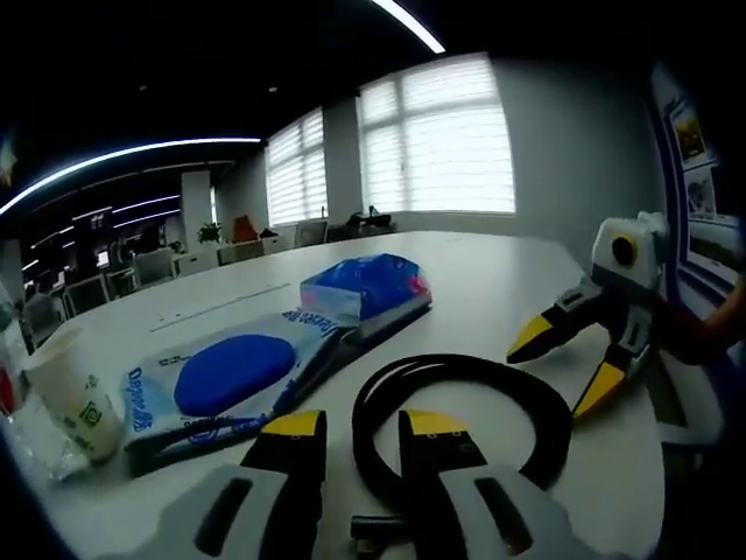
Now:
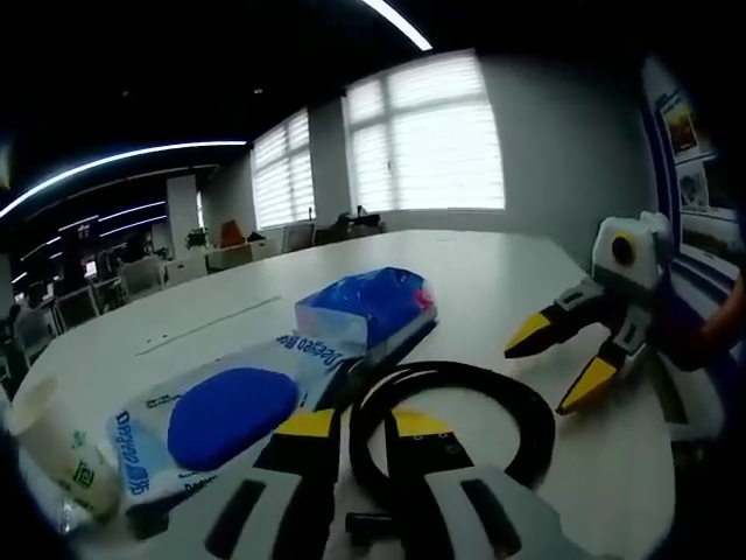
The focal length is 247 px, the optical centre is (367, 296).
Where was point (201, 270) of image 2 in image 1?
[212, 263]
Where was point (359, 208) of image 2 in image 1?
[371, 208]
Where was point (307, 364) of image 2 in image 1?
[306, 332]
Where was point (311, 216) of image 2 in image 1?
[324, 215]
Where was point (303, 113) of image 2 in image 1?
[318, 112]
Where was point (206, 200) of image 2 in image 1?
[220, 195]
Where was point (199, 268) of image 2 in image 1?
[211, 262]
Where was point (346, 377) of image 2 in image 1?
[339, 342]
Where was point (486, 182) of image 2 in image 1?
[497, 185]
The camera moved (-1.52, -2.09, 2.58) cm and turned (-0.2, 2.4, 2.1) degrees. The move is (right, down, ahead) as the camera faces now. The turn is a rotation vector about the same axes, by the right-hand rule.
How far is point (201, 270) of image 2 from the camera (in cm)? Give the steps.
Same point in image 1: (212, 263)
Lens distortion: too large to triangulate
Depth by eye ≈ 245.6 cm
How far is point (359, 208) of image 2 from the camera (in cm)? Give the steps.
Same point in image 1: (371, 208)
Lens distortion: small
Corrected for the turn = (371, 208) rotated by (0.2, -2.4, -2.1) degrees = (357, 207)
Parallax in x = 357 − 359 = -2 px, too small to triangulate
Depth by eye ≈ 249.4 cm
